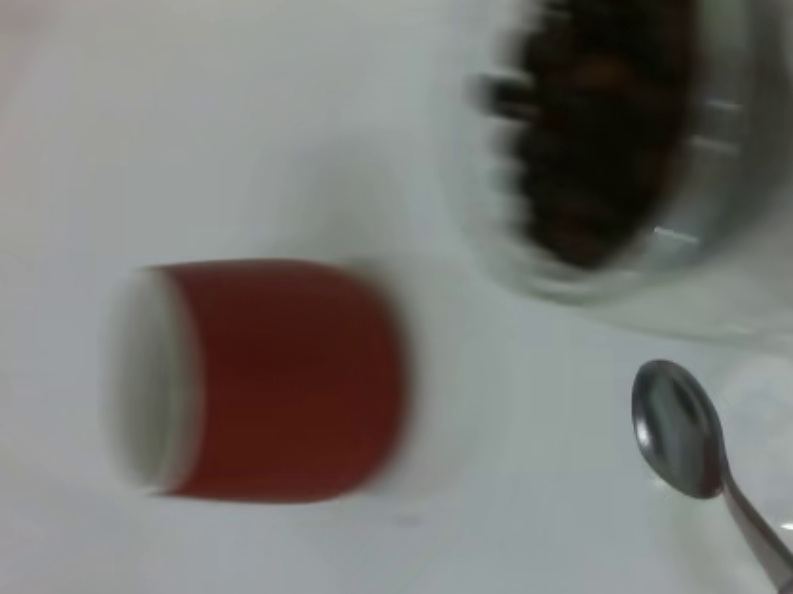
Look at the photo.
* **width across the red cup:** 108 millimeters
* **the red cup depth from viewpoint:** 388 millimeters
